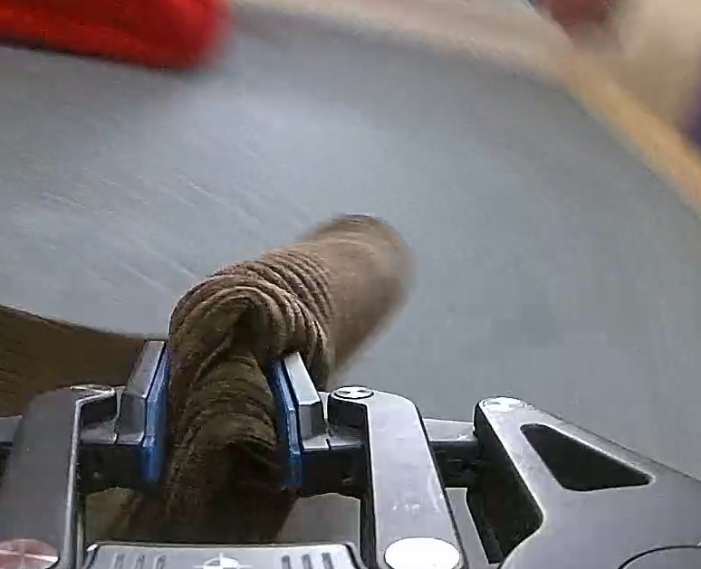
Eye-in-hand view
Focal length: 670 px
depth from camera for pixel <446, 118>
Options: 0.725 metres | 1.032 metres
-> 1.032 metres
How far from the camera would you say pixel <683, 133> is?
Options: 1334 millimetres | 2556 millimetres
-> 1334 millimetres
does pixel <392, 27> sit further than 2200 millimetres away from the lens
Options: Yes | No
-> No
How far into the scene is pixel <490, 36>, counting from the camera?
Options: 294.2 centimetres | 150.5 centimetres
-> 150.5 centimetres
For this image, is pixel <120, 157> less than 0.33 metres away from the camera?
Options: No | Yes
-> No
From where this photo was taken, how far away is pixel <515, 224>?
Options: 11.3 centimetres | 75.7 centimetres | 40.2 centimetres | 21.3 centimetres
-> 75.7 centimetres
